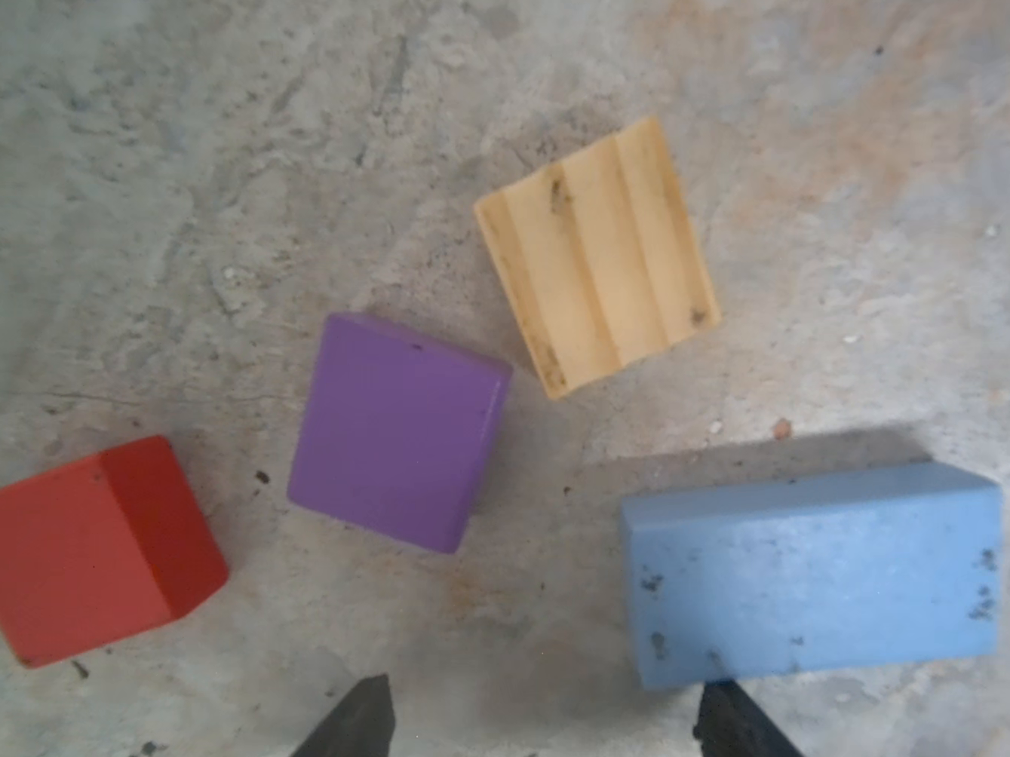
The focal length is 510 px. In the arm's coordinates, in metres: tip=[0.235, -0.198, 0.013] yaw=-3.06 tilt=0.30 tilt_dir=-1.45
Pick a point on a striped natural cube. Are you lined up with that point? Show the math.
Striped natural cube: at (589, 230)
Where the gripper would land: (542, 669)
Gap right in the image ≈ 0.007 m
Gap up in the image ≈ 0.078 m
Image right, in the arm's axes = (cos(yaw), sin(yaw)) = (cos(-3.06), sin(-3.06)) = (-0.997, -0.082)
Image up, in the arm's axes = (-sin(yaw), cos(yaw)) = (0.082, -0.997)
Move = gap right × image right + gap up × image up = 0.007 × (-0.997, -0.082) + 0.078 × (0.082, -0.997) = (-0.001, -0.078) m
Goal = tip + move = (0.235, -0.198) + (-0.001, -0.078) = (0.234, -0.276) m
Distance to move = √((-0.001)² + (-0.078)²) = 0.078 m
Lined up (within 0.02 m)? 0.078 ≥ 0.02, so no
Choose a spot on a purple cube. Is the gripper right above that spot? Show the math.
Purple cube: at (403, 406)
Where the gripper would land: (542, 669)
Gap right in the image ≈ -0.021 m
Gap up in the image ≈ 0.053 m
Image right, in the arm's axes = (cos(yaw), sin(yaw)) = (cos(-3.06), sin(-3.06)) = (-0.997, -0.082)
Image up, in the arm's axes = (-sin(yaw), cos(yaw)) = (0.082, -0.997)
Move = gap right × image right + gap up × image up = -0.021 × (-0.997, -0.082) + 0.053 × (0.082, -0.997) = (0.025, -0.051) m
Goal = tip + move = (0.235, -0.198) + (0.025, -0.051) = (0.260, -0.249) m
Distance to move = √(0.025² + (-0.051)²) = 0.057 m
Lined up (within 0.02 m)? 0.057 ≥ 0.02, so no
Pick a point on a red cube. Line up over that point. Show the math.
Red cube: at (86, 547)
Where the gripper would land: (542, 669)
Gap right in the image ≈ -0.076 m
Gap up in the image ≈ 0.031 m
Image right, in the arm's axes = (cos(yaw), sin(yaw)) = (cos(-3.06), sin(-3.06)) = (-0.997, -0.082)
Image up, in the arm's axes = (-sin(yaw), cos(yaw)) = (0.082, -0.997)
Move = gap right × image right + gap up × image up = -0.076 × (-0.997, -0.082) + 0.031 × (0.082, -0.997) = (0.078, -0.025) m
Goal = tip + move = (0.235, -0.198) + (0.078, -0.025) = (0.313, -0.223) m
Distance to move = √(0.078² + (-0.025)²) = 0.082 m
Lined up before moving (within 0.02 m)? 0.082 ≥ 0.02, so no
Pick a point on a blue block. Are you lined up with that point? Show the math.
Blue block: at (836, 569)
Where the gripper would land: (542, 669)
Gap right in the image ≈ 0.048 m
Gap up in the image ≈ 0.028 m
Image right, in the arm's axes = (cos(yaw), sin(yaw)) = (cos(-3.06), sin(-3.06)) = (-0.997, -0.082)
Image up, in the arm's axes = (-sin(yaw), cos(yaw)) = (0.082, -0.997)
Move = gap right × image right + gap up × image up = 0.048 × (-0.997, -0.082) + 0.028 × (0.082, -0.997) = (-0.046, -0.032) m
Goal = tip + move = (0.235, -0.198) + (-0.046, -0.032) = (0.189, -0.230) m
Distance to move = √((-0.046)² + (-0.032)²) = 0.056 m
Lined up (within 0.02 m)? 0.056 ≥ 0.02, so no
